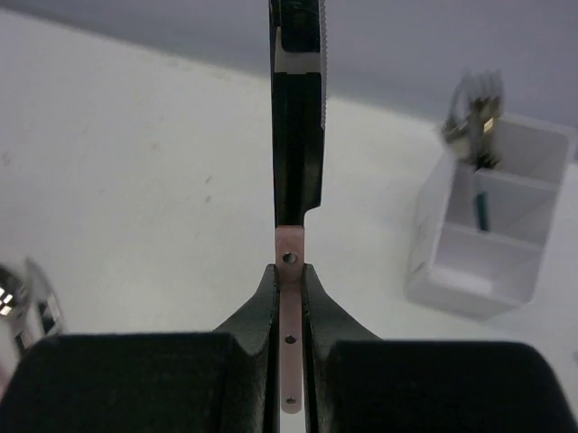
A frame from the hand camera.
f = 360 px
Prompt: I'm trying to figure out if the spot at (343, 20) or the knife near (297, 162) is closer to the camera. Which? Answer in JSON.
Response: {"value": "knife near (297, 162)"}

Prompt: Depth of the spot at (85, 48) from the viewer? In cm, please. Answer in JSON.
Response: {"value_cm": 52.5}

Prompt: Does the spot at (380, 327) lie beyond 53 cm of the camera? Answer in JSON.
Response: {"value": false}

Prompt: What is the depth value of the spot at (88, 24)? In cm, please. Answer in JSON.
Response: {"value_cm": 55.2}

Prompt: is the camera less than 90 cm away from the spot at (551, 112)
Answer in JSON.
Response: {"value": true}

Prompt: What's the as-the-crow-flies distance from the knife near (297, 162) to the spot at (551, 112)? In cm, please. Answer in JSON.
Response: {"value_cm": 50.0}

